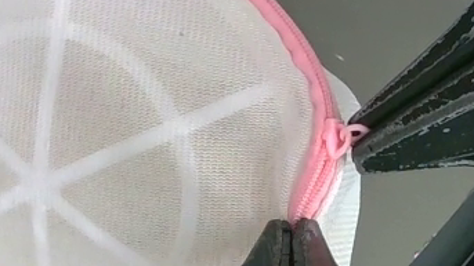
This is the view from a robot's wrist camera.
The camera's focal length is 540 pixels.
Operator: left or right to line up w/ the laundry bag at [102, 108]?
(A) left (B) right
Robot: A
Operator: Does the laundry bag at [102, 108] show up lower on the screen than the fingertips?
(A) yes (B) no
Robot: B
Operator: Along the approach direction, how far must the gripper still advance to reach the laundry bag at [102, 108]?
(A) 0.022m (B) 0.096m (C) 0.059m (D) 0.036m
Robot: A
